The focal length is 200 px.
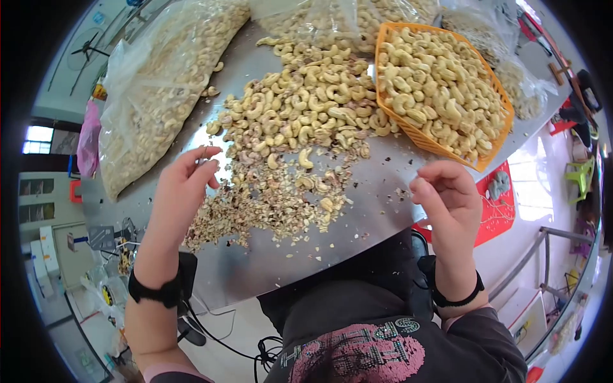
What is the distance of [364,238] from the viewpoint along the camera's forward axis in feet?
0.86

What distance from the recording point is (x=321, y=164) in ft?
0.87

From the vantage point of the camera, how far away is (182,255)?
8.47 inches

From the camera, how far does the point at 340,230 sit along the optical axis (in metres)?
0.27

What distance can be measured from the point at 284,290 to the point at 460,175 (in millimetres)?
376

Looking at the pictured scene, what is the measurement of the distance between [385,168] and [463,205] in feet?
0.43

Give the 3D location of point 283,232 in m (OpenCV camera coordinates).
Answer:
(-0.049, 0.041, 0.271)

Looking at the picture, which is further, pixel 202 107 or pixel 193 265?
pixel 202 107

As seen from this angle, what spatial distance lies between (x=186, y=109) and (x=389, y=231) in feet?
1.28

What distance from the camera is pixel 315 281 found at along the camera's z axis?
0.37m

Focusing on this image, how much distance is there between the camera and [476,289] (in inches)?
7.49

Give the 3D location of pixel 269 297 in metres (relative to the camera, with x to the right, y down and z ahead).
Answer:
(-0.110, 0.215, 0.399)

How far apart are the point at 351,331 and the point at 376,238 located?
0.456 ft

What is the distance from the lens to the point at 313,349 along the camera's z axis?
0.682 feet

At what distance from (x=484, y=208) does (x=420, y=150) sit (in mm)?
401

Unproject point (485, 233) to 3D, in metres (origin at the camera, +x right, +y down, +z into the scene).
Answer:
(0.504, 0.091, 0.429)

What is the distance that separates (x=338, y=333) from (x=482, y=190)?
1.781 feet

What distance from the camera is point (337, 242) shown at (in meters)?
0.27

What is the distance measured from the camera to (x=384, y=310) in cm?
29.7
